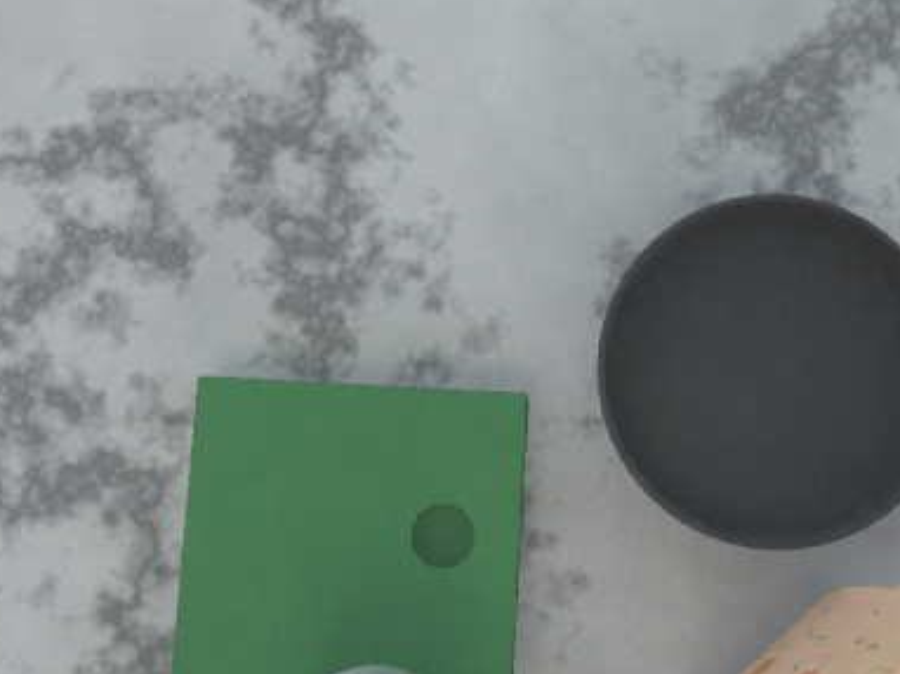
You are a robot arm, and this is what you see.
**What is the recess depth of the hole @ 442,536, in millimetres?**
5

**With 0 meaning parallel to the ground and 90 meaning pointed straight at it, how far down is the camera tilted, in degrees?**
80

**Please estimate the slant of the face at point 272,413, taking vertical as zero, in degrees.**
90

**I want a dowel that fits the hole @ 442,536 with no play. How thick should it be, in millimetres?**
16

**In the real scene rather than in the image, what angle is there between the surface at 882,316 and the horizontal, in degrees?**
0

